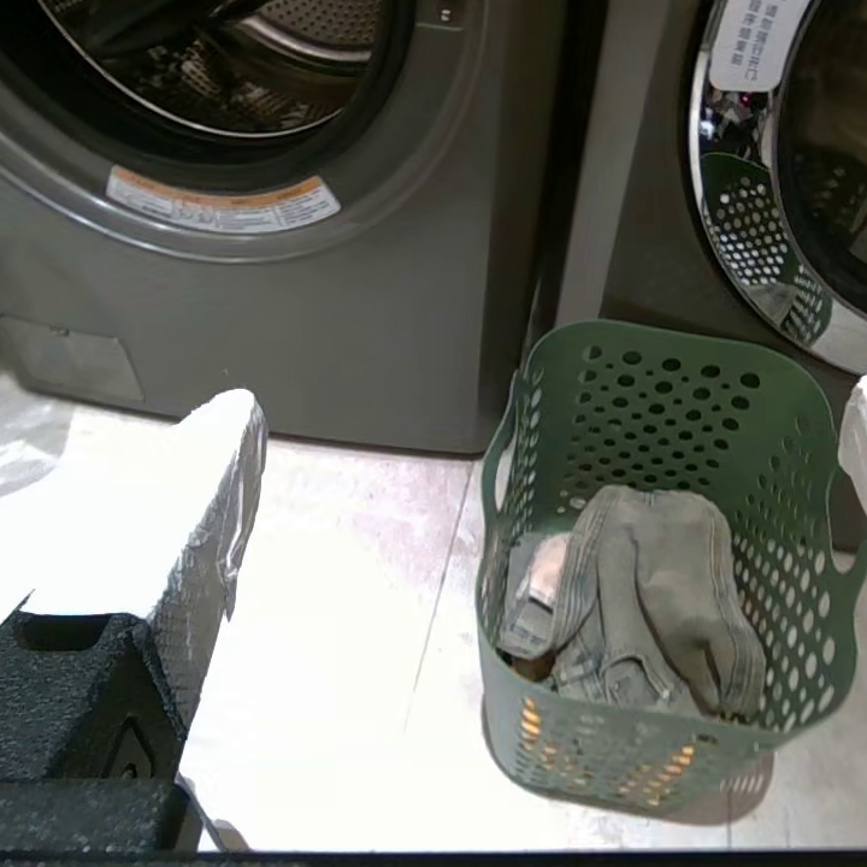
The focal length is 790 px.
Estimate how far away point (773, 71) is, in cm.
57.8
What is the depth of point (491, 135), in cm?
69.5
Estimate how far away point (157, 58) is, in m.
1.02
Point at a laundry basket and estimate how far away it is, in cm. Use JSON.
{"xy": [652, 411], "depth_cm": 84.0}
